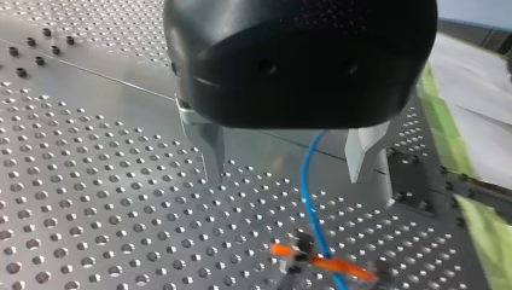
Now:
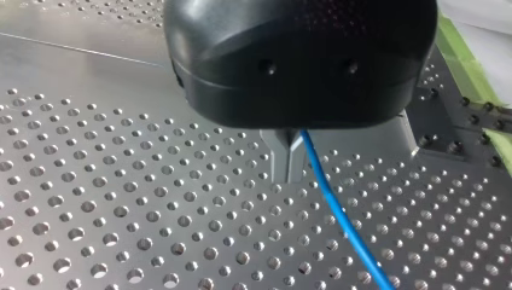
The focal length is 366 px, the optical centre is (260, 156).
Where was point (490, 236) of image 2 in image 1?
[443, 280]
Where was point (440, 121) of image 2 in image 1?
[417, 182]
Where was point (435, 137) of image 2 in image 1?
[409, 194]
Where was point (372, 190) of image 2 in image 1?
[348, 227]
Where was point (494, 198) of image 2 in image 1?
[453, 251]
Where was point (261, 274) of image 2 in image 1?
[247, 274]
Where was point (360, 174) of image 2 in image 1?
[340, 213]
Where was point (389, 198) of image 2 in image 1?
[361, 236]
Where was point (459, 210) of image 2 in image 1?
[420, 256]
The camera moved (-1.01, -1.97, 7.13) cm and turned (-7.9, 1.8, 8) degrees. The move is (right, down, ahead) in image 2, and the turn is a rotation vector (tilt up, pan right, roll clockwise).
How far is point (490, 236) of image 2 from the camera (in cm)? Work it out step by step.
Same point in image 1: (443, 280)
Lens distortion: small
Corrected for the turn = (443, 280) rotated by (7.9, -1.8, -8) degrees = (435, 200)
Shift in x = 435 - 490 = -55 px
Pixels from centre = 435 - 260 = 175 px
Depth = (focal length * move right - pixels from centre * move ahead) / shift = (366 * (-1.01) - 175 * 7.13) / (-55) = (-369.66 - 1247.75) / (-55) = -1617.41 / (-55) = 29.4 cm
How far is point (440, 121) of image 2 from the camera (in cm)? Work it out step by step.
Same point in image 1: (417, 182)
Lens distortion: small
Corrected for the turn = (417, 182) rotated by (7.9, -1.8, -8) degrees = (403, 110)
Shift in x = 403 - 440 = -37 px
Pixels from centre = 403 - 260 = 143 px
Depth = (focal length * move right - pixels from centre * move ahead) / shift = (366 * (-1.01) - 143 * 7.13) / (-37) = (-369.66 - 1019.59) / (-37) = -1389.25 / (-37) = 37.5 cm
